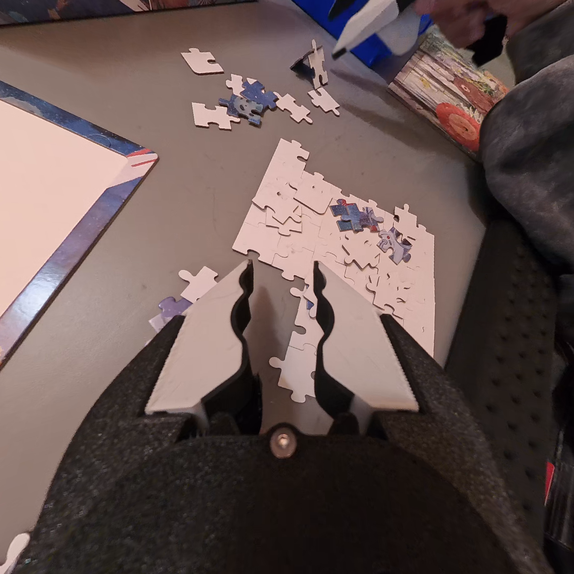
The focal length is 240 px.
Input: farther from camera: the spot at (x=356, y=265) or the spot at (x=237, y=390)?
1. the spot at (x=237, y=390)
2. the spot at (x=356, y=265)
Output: 2
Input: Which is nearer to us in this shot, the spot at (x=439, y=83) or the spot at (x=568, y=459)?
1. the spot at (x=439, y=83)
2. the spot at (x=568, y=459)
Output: 2
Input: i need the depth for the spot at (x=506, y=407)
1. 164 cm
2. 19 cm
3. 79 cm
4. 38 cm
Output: 2
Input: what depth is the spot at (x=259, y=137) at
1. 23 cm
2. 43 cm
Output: 1
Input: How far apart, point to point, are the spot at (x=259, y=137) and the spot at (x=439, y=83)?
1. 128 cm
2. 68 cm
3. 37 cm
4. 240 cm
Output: 3
